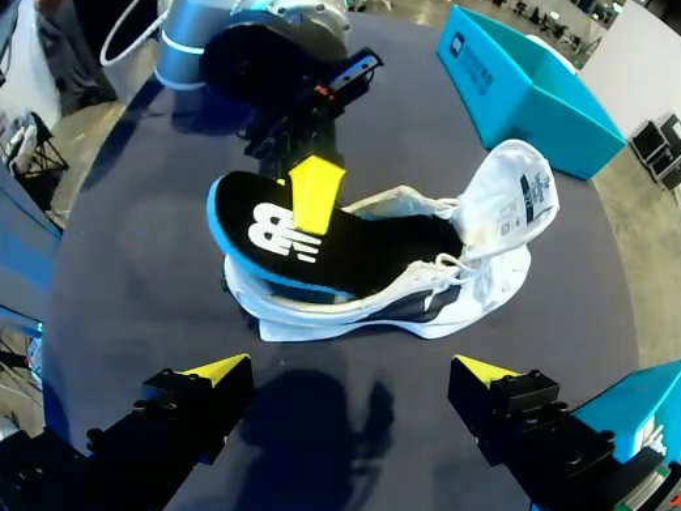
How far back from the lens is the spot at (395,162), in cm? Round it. 33 cm
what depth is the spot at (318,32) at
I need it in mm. 163 mm
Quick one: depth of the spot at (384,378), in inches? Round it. 9 in
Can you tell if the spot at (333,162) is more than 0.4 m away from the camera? no
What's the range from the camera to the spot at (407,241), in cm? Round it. 18 cm
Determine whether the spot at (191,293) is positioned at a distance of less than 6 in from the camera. no
